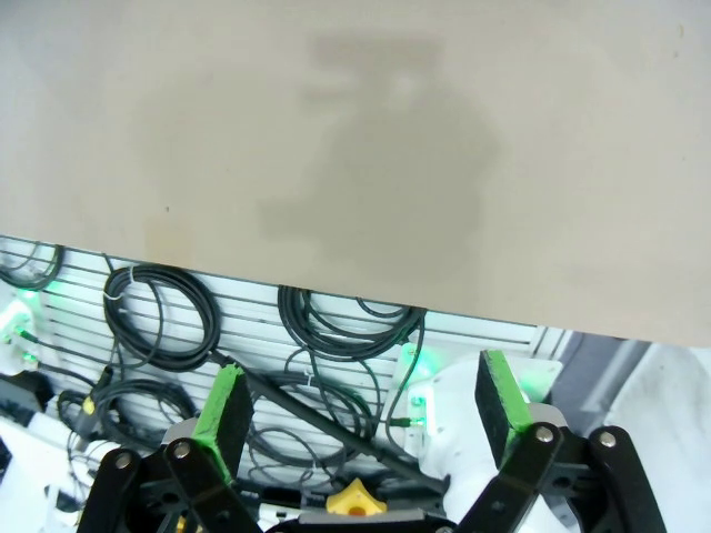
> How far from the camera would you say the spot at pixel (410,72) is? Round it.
24 centimeters.
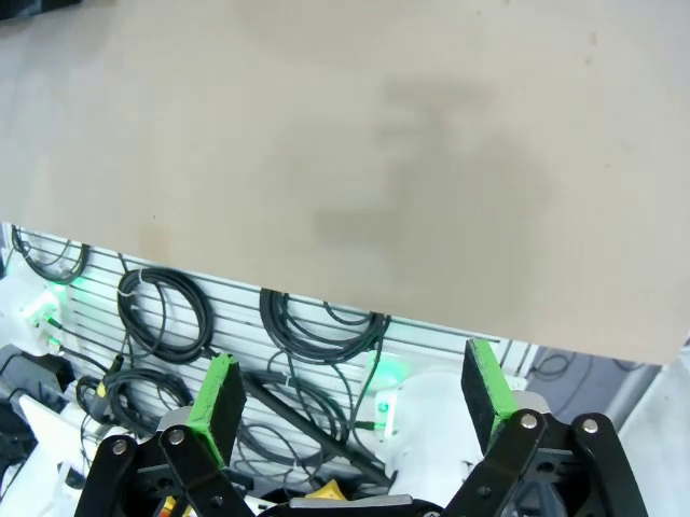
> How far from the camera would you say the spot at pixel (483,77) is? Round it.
27 centimeters.
